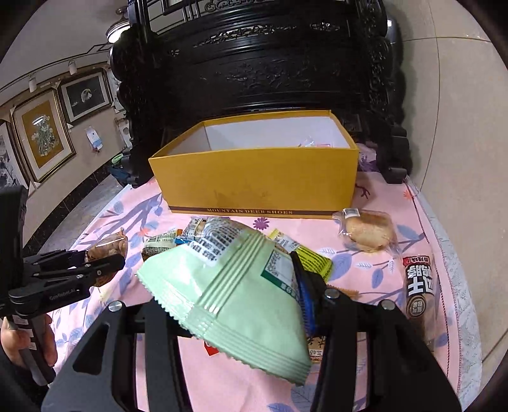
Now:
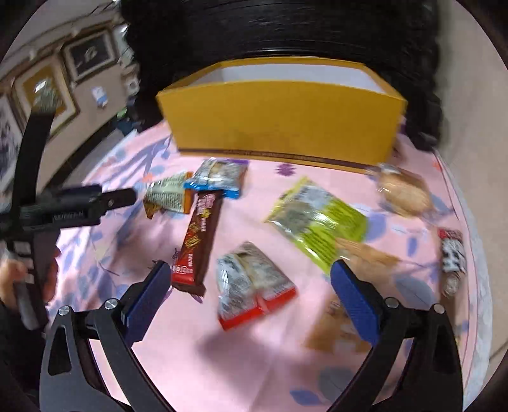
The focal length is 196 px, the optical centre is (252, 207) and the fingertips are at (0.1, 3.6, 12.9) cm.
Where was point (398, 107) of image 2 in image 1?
[356, 157]
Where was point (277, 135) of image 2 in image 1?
[252, 194]
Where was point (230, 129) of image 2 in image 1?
[213, 190]
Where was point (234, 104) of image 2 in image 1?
[213, 170]
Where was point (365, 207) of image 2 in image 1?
[330, 250]
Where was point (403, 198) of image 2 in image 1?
[363, 237]
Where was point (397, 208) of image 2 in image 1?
[362, 246]
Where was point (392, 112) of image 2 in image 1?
[351, 164]
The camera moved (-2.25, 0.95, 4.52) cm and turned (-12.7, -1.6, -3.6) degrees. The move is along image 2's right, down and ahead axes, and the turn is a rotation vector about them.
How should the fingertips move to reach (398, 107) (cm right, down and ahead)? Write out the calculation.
Match in image 1: (356, 157)
Lens distortion: too large to triangulate
Estimated depth ≈ 14.6 cm
Right of the camera ≈ 15.9 cm
Down from the camera ≈ -10.9 cm
From the fingertips = (right, down, depth) - fingertips = (15.9, -10.9, 14.6) - (0.1, 3.6, 12.9) = (15.8, -14.5, 1.7) cm
Between the fingers? no
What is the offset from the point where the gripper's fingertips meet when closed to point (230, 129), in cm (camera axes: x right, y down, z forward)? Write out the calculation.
Match in image 1: (213, 190)
Lens distortion: too large to triangulate
Estimated depth ≈ 24.6 cm
Right of the camera ≈ -2.9 cm
Down from the camera ≈ -10.5 cm
From the fingertips = (right, down, depth) - fingertips = (-2.9, -10.5, 24.6) - (0.1, 3.6, 12.9) = (-3.0, -14.1, 11.7) cm
Between the fingers? no
